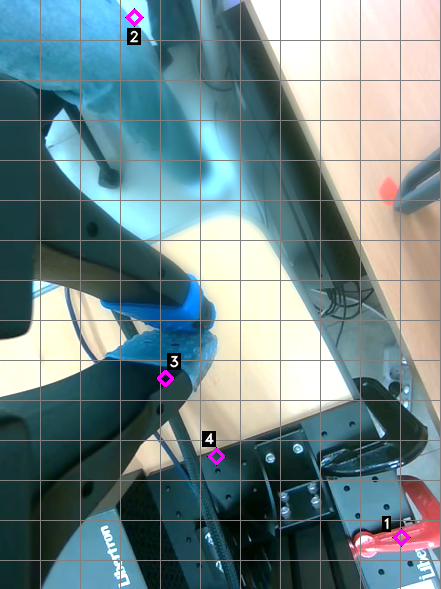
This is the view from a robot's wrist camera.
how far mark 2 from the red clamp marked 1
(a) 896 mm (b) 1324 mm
b
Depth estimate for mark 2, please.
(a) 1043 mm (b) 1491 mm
a
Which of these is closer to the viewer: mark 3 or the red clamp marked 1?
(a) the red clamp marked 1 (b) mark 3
b
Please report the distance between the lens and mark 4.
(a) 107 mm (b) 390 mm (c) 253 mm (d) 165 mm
b
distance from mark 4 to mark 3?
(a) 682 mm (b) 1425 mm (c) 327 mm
c
